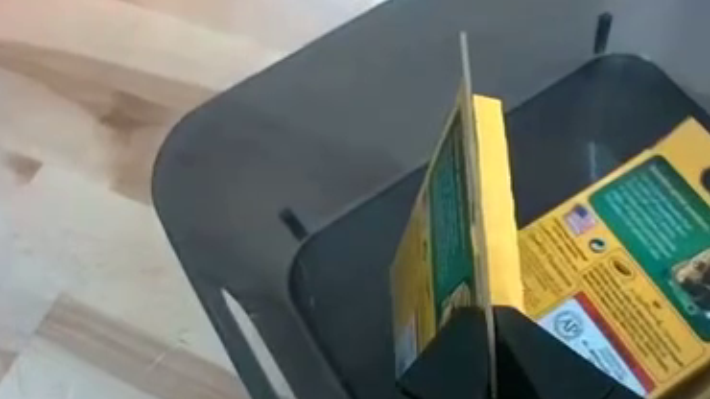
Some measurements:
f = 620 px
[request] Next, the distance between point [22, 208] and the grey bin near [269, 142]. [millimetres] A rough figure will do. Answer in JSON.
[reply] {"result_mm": 140}
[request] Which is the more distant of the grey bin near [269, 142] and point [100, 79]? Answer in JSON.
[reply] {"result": "point [100, 79]"}
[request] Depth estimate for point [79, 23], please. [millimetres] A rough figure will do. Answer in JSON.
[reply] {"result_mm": 320}
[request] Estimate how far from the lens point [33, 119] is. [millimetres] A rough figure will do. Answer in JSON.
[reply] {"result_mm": 298}
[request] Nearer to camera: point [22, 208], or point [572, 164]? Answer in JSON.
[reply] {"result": "point [572, 164]"}
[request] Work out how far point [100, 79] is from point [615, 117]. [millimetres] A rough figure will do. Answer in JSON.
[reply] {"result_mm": 226}
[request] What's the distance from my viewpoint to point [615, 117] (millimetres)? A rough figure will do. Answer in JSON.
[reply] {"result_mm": 238}
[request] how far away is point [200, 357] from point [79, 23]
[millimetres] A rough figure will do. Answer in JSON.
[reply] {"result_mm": 182}
